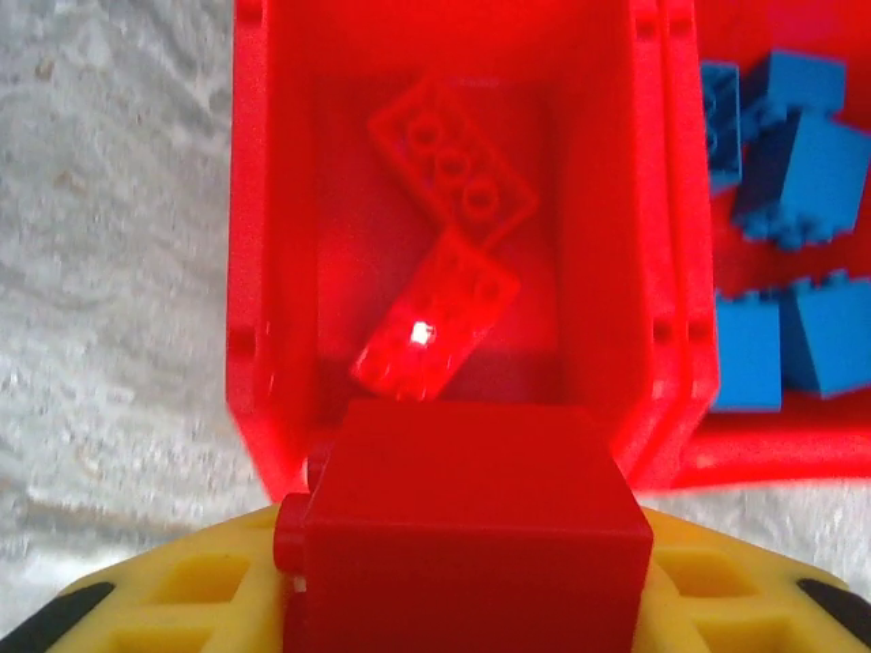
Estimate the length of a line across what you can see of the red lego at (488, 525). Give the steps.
Real size ≈ 4.3 cm
Edges: (275, 525), (649, 525)
Apparent size = 649 − 275 = 374 px
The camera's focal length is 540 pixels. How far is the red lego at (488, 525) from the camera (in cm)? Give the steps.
Depth = focal length × real size / apparent size = 540 × 4.3 / 374 = 6.2 cm
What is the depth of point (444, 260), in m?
0.180
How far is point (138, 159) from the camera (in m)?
0.214
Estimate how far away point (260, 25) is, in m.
0.143
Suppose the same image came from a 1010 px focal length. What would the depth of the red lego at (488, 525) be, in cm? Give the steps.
Depth = focal length × real size / apparent size = 1010 × 4.3 / 374 = 11.6 cm
